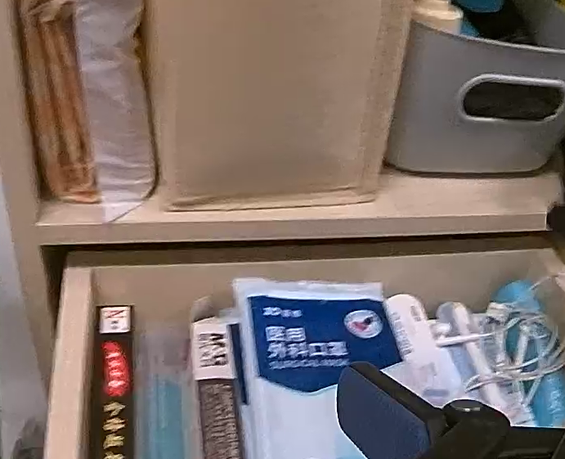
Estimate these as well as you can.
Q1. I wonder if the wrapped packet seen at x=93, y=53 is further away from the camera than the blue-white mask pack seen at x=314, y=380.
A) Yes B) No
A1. B

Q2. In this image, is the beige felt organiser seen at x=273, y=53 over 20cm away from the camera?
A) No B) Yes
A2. B

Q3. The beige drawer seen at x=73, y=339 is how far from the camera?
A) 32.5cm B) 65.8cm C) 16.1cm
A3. A

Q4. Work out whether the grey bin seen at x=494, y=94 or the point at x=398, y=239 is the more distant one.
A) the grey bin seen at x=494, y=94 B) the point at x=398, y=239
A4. B

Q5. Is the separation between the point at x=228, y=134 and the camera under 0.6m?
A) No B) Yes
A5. B

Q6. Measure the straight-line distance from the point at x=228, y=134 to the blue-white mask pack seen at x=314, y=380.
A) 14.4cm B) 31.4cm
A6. A

